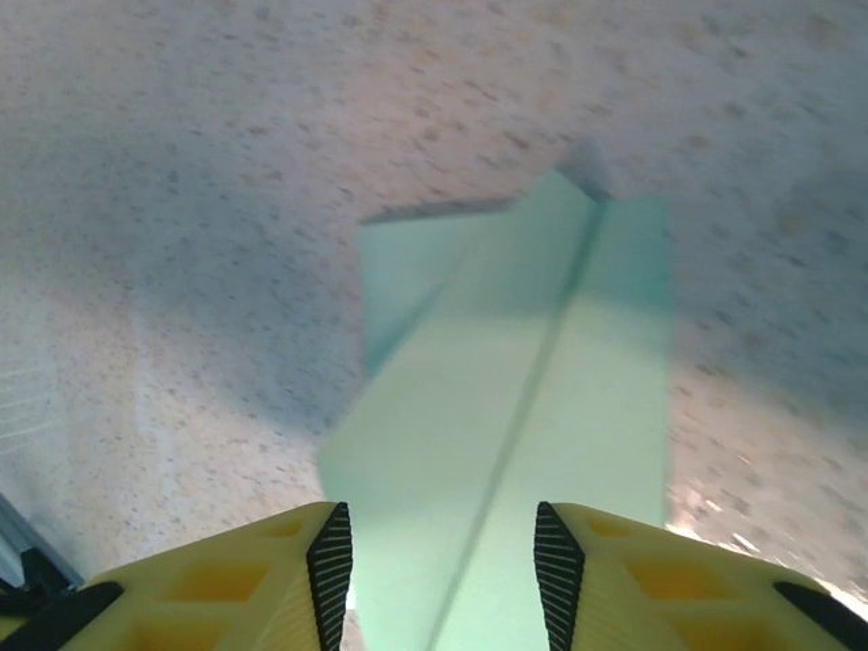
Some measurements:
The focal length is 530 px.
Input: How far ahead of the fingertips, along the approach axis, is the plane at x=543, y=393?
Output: ~5.3 centimetres
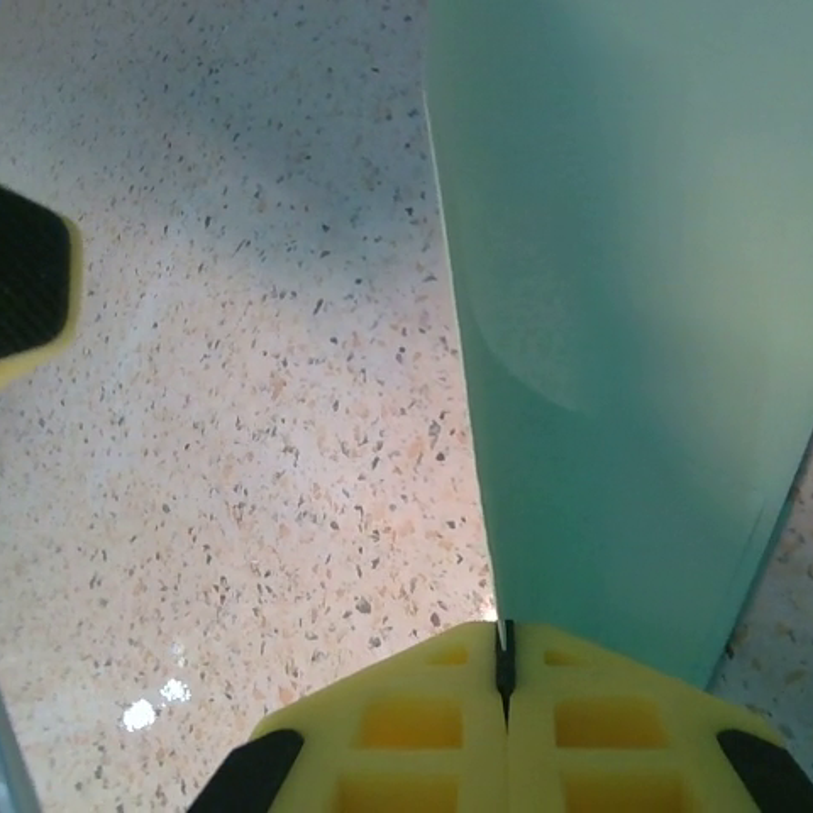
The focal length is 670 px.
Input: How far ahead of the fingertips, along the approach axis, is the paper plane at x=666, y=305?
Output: ~4.3 centimetres
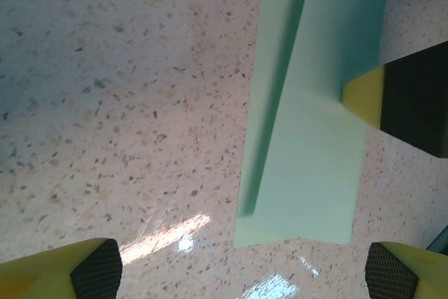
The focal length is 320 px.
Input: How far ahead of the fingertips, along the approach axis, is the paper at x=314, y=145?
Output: ~14.2 centimetres
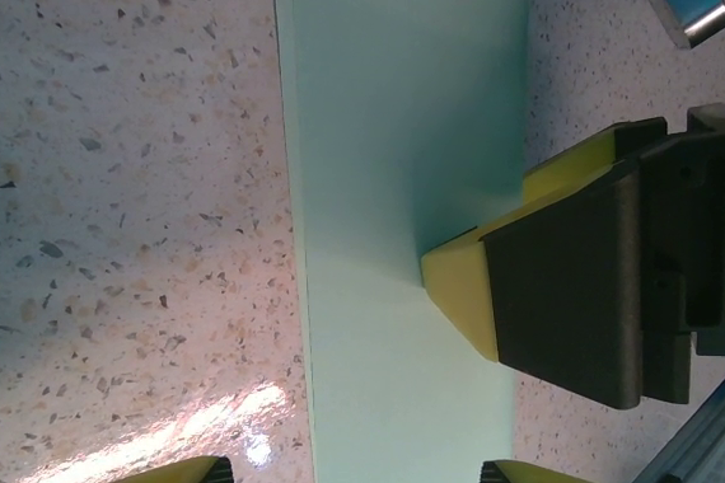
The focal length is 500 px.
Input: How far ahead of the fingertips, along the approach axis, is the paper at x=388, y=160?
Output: ~10.5 centimetres
